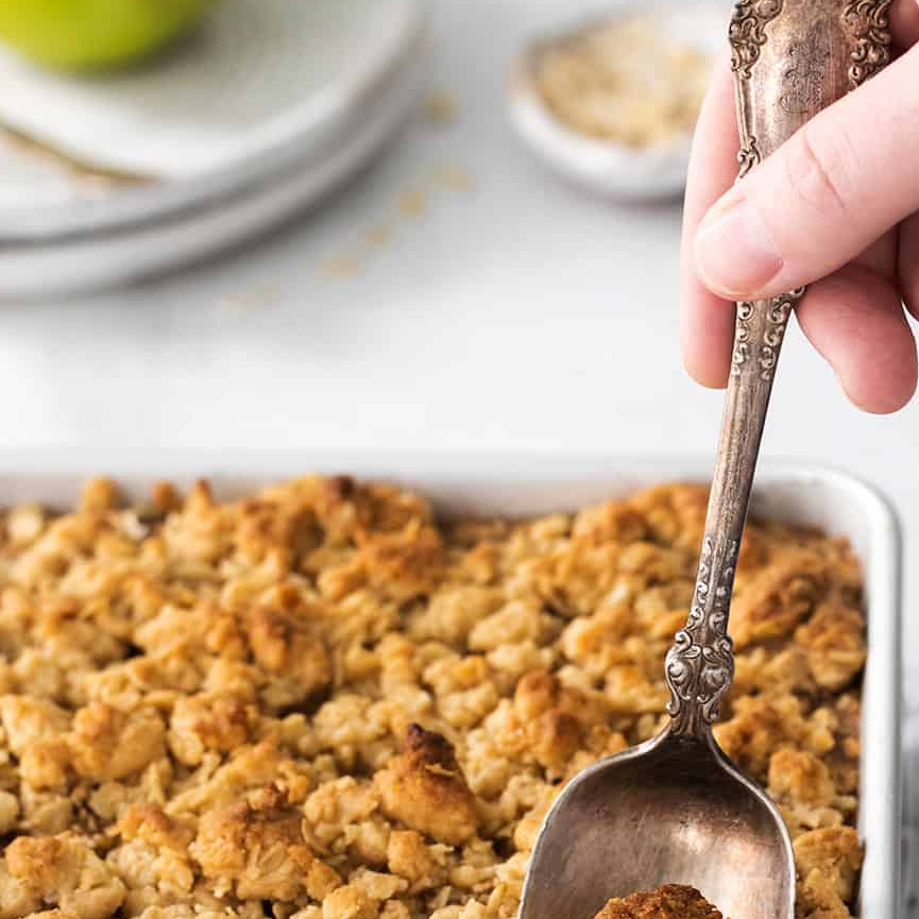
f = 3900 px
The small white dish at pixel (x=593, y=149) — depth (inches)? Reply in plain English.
32.1 inches, roughly.
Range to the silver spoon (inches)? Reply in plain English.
The camera is 23.1 inches from the silver spoon.
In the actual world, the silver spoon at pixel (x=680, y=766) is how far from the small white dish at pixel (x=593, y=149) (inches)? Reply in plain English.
About 10.3 inches.
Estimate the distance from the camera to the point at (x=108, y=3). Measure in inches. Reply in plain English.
The depth is 32.3 inches.
